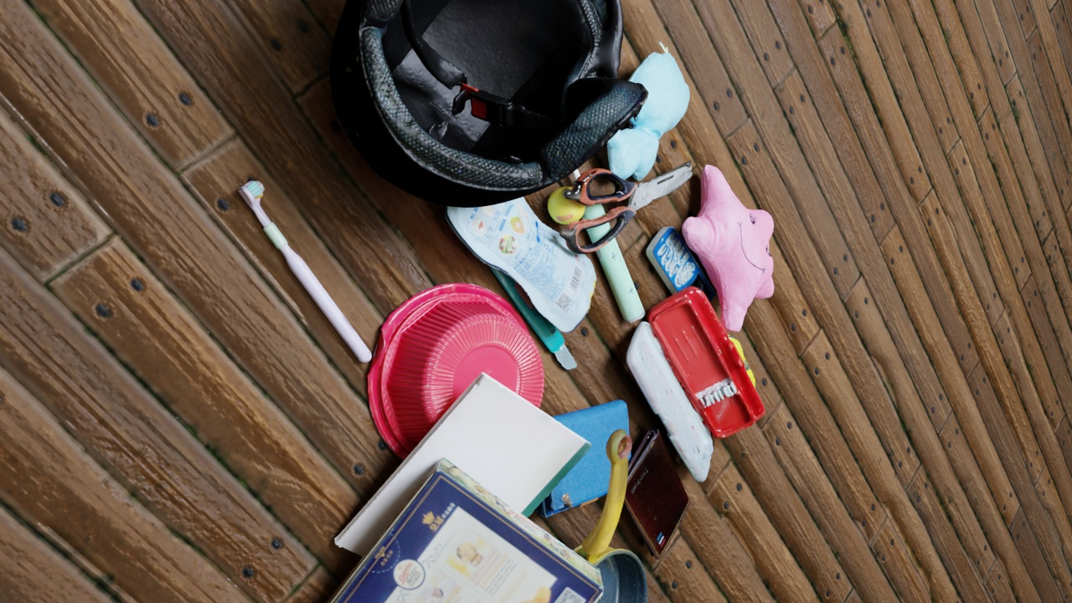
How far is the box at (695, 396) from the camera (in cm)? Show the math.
Edge pixels: (688, 288), (702, 481)
Physical size ≈ 23.2 cm
Size in the image = sqrt((702 - 688)^2 + (481 - 288)^2) = 194 px
Focal length ≈ 770 px
Depth = focal length * physical size / size in the image = 770 * 23.2 / 194 = 92.1 cm
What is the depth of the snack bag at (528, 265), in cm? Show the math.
Edge pixels: (449, 207), (576, 326)
Physical size ≈ 17.9 cm
Size in the image = sqrt((576 - 449)^2 + (326 - 207)^2) = 174 px
Depth = focal length * physical size / size in the image = 770 * 17.9 / 174 = 79.2 cm
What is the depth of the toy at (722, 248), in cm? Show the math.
Edge pixels: (704, 166), (767, 298)
Physical size ≈ 18.1 cm
Size in the image = sqrt((767 - 704)^2 + (298 - 166)^2) = 146 px
Depth = focal length * physical size / size in the image = 770 * 18.1 / 146 = 95.5 cm
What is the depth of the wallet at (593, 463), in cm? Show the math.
Edge pixels: (624, 401), (542, 517)
Physical size ≈ 15.5 cm
Size in the image = sqrt((624 - 542)^2 + (517 - 401)^2) = 142 px
Depth = focal length * physical size / size in the image = 770 * 15.5 / 142 = 84.0 cm
